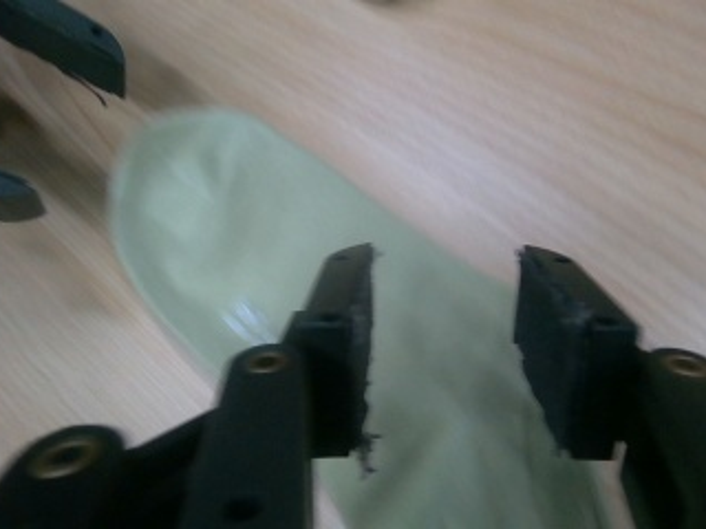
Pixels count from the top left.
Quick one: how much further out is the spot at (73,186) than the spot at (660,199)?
46 millimetres.
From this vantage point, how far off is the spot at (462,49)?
183 millimetres.
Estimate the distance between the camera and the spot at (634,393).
67 millimetres.
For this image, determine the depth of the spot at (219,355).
156 millimetres.
